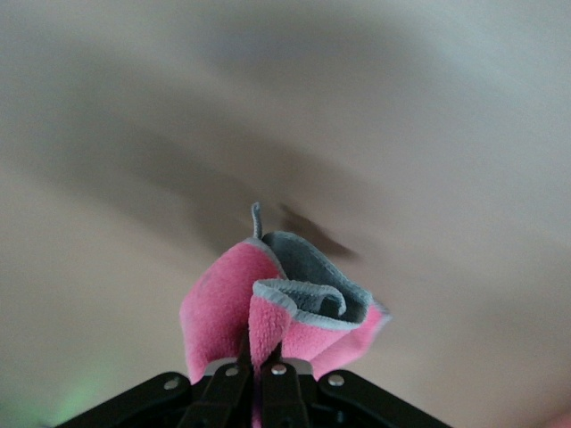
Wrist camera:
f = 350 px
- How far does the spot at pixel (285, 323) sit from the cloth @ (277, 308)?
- 0.7 centimeters
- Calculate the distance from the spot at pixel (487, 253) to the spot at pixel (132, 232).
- 27.1 centimeters
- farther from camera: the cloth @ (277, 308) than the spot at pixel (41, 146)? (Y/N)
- N
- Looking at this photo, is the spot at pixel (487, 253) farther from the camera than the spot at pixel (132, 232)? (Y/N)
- N
